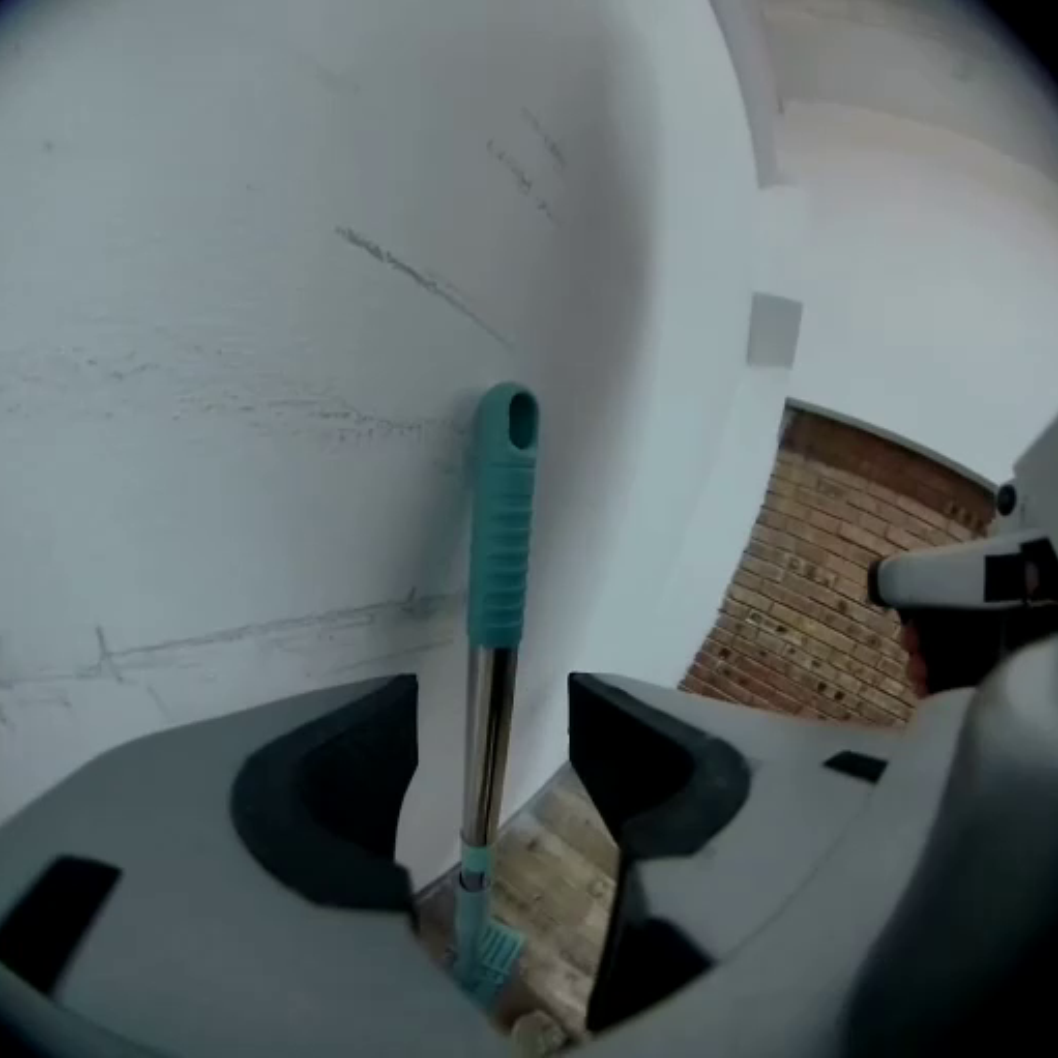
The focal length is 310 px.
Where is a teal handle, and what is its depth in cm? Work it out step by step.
Position in the image: (508, 413)
Edges: (499, 647), (506, 384)
Size in pixels = √((506 − 499)² + (647 − 384)²) = 263 px
Real size ≈ 9.9 cm
Depth = focal length × real size / size in pixels = 310 × 9.9 / 263 = 11.7 cm
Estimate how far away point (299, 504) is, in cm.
7.7
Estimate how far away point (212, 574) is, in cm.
6.5
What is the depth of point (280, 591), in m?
0.081
